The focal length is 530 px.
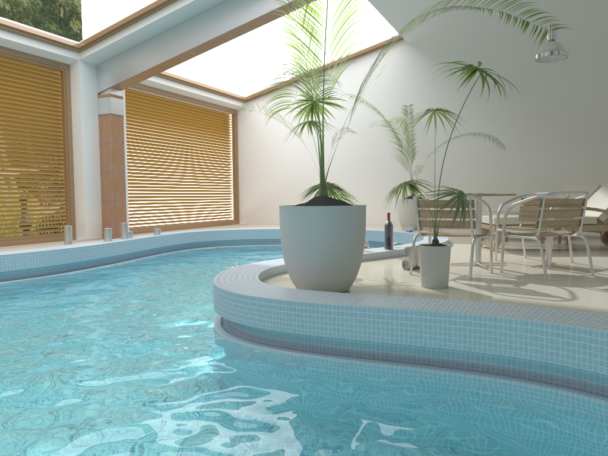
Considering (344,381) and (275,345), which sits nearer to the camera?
(344,381)

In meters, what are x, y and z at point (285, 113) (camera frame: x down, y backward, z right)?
(-2.88, -13.25, -0.47)

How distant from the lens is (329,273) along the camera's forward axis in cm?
374

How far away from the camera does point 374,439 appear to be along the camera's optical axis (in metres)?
2.10

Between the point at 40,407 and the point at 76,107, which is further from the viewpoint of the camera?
the point at 76,107

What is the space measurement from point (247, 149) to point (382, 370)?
37.3 ft

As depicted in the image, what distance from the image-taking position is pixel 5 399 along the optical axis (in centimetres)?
256

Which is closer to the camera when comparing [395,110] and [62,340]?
[62,340]

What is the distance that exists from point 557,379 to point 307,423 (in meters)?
1.35

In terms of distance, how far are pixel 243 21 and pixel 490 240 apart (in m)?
5.24

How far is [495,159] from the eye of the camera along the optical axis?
36.8ft

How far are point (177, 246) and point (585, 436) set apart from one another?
8.39 metres

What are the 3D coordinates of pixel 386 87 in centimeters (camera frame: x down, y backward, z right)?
(-323, -1213, 191)

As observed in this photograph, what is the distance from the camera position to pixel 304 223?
3699 millimetres

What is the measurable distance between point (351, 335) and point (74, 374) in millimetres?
1567

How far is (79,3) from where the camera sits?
19892mm

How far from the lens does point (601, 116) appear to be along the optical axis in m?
10.4

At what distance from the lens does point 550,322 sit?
2599 millimetres

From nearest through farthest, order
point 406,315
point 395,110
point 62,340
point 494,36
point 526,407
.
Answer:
1. point 526,407
2. point 406,315
3. point 62,340
4. point 494,36
5. point 395,110

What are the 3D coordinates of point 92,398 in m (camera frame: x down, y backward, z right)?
(0.83, -2.57, -1.03)

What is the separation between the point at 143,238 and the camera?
28.1 ft

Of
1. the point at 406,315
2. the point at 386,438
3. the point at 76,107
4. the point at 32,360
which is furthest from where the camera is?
the point at 76,107

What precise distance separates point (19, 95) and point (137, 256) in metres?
3.17
